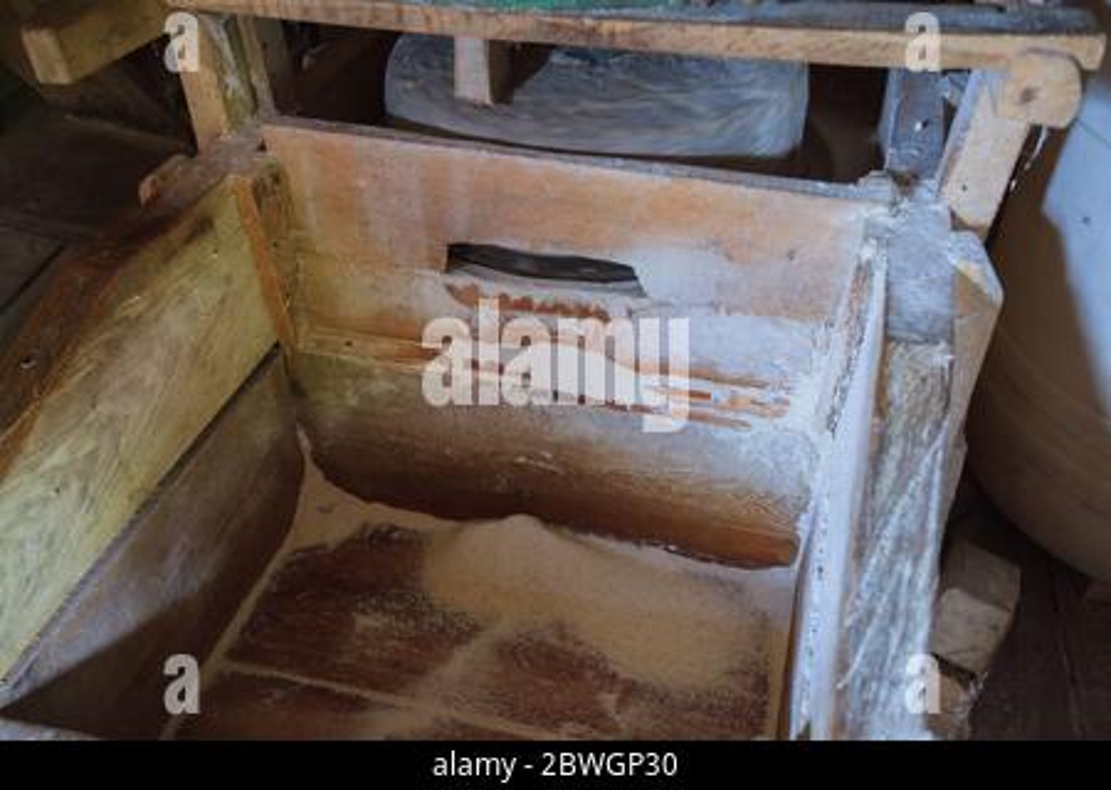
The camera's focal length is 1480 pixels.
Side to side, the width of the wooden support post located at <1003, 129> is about 0.07 meters.
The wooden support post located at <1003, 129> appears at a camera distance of 1.36 meters.
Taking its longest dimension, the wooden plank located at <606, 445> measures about 0.58 meters.
